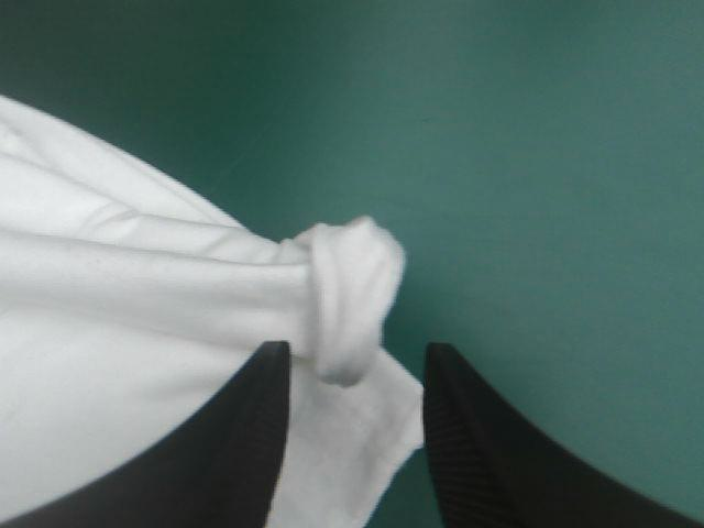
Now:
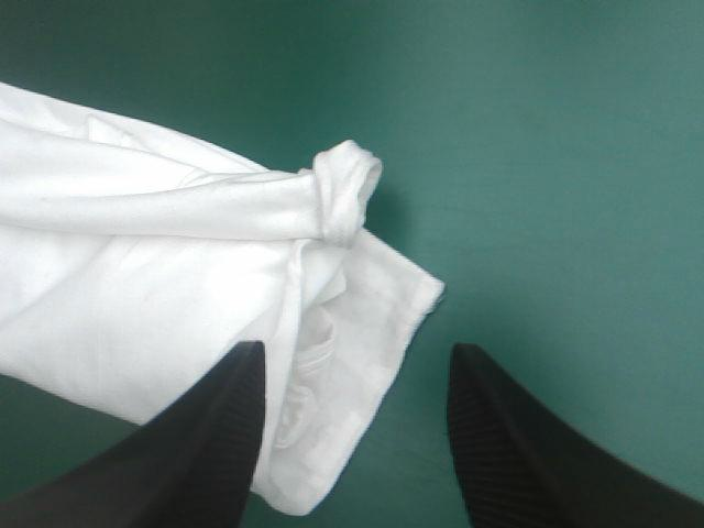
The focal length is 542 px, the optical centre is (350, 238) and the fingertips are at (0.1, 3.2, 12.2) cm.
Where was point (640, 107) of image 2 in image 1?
out of view
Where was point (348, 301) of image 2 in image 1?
[309, 416]
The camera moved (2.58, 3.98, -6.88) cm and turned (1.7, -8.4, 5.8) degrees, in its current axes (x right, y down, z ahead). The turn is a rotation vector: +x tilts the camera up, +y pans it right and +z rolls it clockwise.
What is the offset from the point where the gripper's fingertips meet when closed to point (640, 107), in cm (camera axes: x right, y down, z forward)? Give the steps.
In image 1: out of view, so can't triangulate
Estimated depth: about 23.9 cm
Right of the camera: about 12.6 cm
Down from the camera: about -5.7 cm
Offset = (right, down, depth) - fingertips = (12.6, -5.7, 23.9) - (0.1, 3.2, 12.2) = (12.5, -8.9, 11.7) cm
Between the fingers? no
